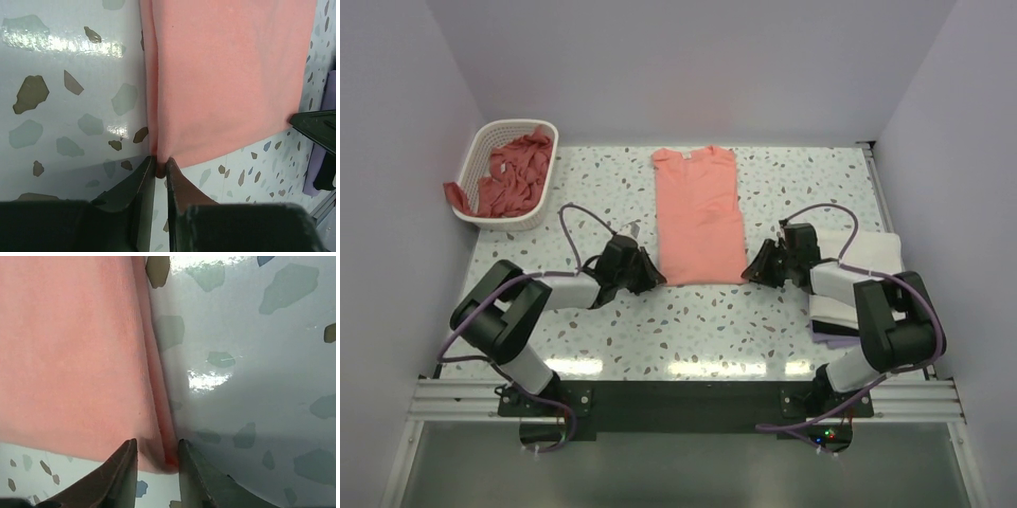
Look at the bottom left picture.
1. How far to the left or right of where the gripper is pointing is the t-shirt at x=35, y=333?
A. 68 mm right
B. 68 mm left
B. 68 mm left
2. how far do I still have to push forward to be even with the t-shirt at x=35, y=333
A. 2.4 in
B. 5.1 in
A. 2.4 in
